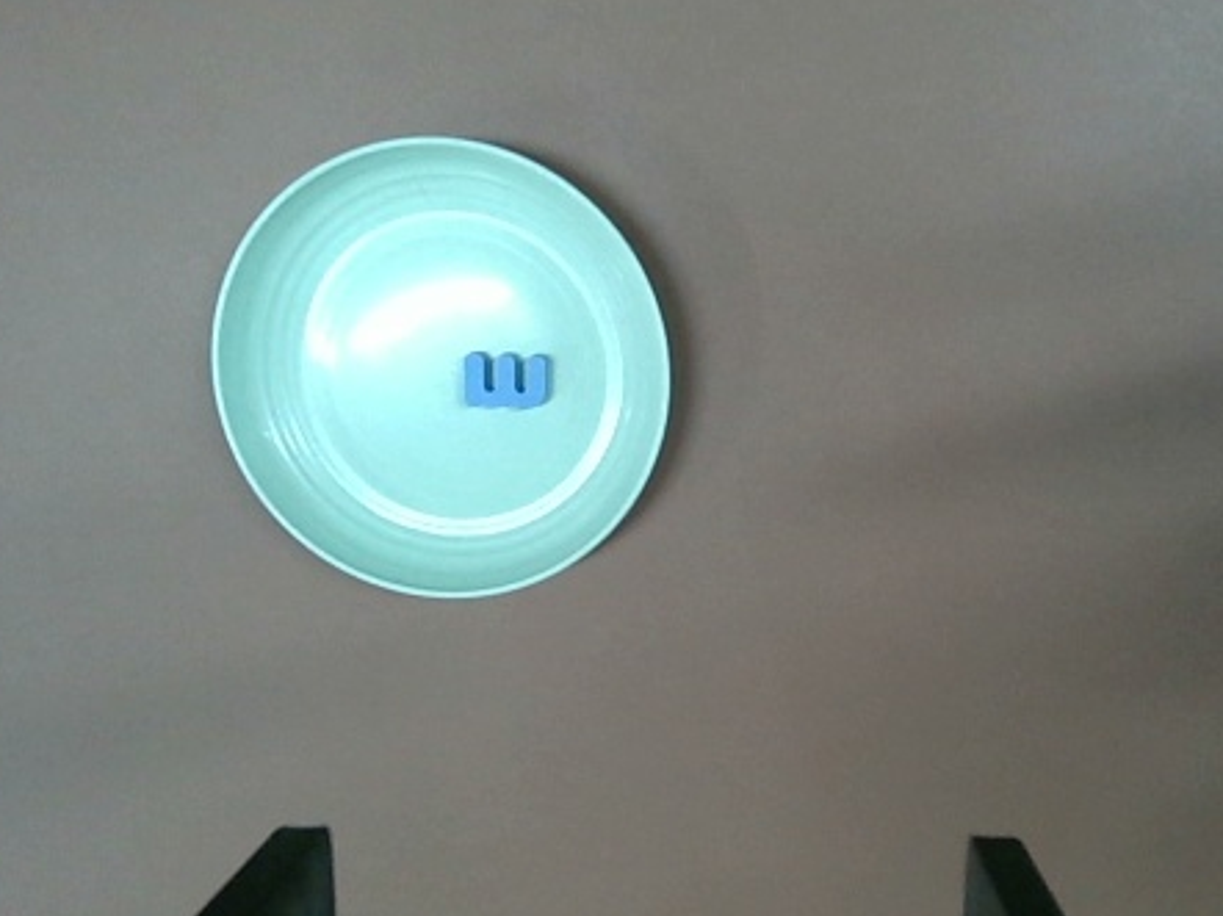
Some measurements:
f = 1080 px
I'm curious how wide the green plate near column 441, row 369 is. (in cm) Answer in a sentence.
The span of the green plate near column 441, row 369 from edge to edge is 19.8 centimetres.
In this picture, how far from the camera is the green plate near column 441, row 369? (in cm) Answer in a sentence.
Relative to the camera, the green plate near column 441, row 369 sits at a depth of 48.4 centimetres.
